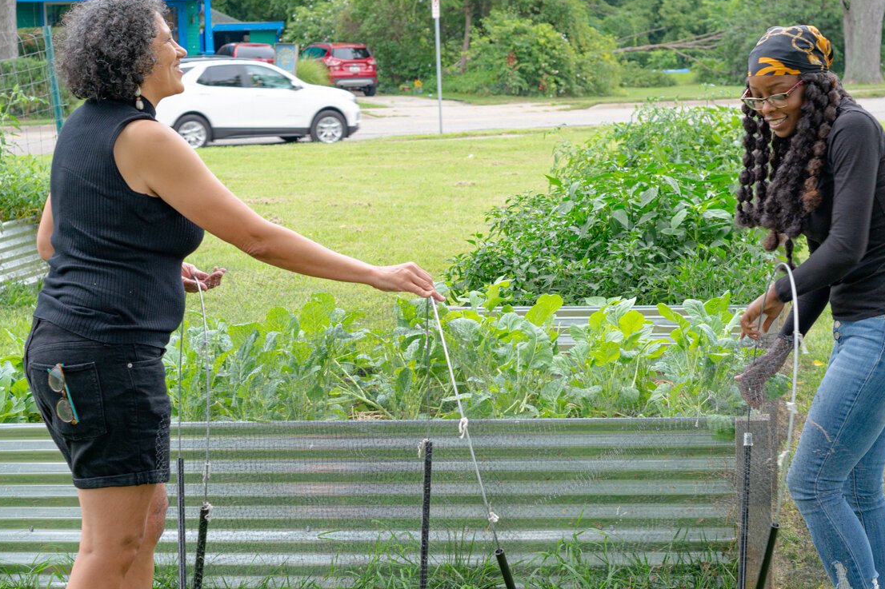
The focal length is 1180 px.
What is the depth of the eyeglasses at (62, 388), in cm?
282.0
